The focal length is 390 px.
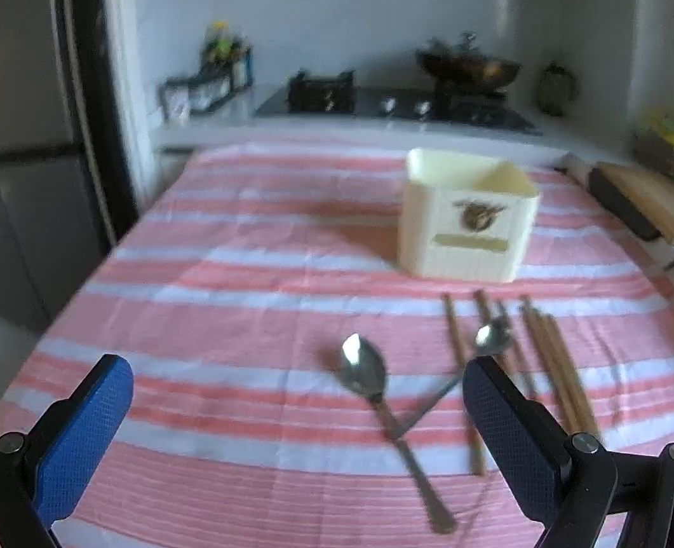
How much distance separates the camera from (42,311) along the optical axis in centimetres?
117.7

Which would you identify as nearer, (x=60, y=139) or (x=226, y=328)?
(x=226, y=328)

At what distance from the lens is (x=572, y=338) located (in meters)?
0.401

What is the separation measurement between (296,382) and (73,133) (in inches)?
34.41

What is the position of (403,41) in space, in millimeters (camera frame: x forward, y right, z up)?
(1183, 250, 801)

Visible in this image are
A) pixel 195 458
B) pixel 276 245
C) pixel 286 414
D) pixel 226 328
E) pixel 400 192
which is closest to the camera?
pixel 195 458

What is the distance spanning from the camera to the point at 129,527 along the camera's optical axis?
0.220m

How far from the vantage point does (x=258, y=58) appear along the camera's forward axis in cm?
123.5

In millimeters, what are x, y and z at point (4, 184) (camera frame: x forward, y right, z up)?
(871, -1029, 262)

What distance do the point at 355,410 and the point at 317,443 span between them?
4.8 centimetres

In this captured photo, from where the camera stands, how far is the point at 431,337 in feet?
1.333

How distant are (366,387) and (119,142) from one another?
802mm

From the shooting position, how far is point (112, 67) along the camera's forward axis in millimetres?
674

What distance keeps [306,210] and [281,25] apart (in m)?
0.949

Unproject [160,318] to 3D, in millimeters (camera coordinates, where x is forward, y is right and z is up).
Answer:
(407, -196, -53)

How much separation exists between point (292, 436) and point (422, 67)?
102.2cm

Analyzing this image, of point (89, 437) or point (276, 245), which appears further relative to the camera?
point (276, 245)

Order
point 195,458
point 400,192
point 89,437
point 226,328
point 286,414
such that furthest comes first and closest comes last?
point 400,192, point 226,328, point 286,414, point 195,458, point 89,437

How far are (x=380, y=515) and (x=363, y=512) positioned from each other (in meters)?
0.013

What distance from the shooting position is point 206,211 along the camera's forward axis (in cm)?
60.9

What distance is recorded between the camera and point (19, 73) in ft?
2.199

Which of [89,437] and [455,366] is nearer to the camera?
[89,437]

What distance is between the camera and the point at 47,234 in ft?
3.163
